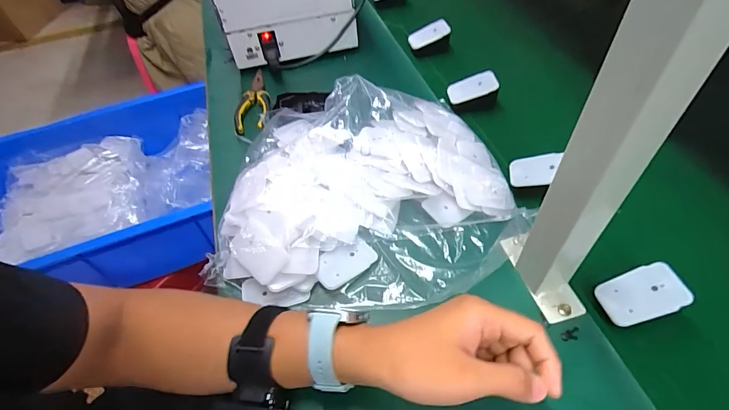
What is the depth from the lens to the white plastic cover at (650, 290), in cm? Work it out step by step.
Edges: (602, 308), (683, 281)
Physical size across the view ≈ 7.8 cm
Apparent size = √((683 − 602)² + (308 − 281)²) = 85 px
Focal length ≈ 400 px
Depth = focal length × physical size ÷ apparent size = 400 × 7.8 ÷ 85 = 36.7 cm
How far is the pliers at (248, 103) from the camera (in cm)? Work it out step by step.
Edges: (261, 70), (237, 136)
Physical size across the view ≈ 10.8 cm
Apparent size = √((261 − 237)² + (136 − 70)²) = 70 px
Depth = focal length × physical size ÷ apparent size = 400 × 10.8 ÷ 70 = 61.7 cm
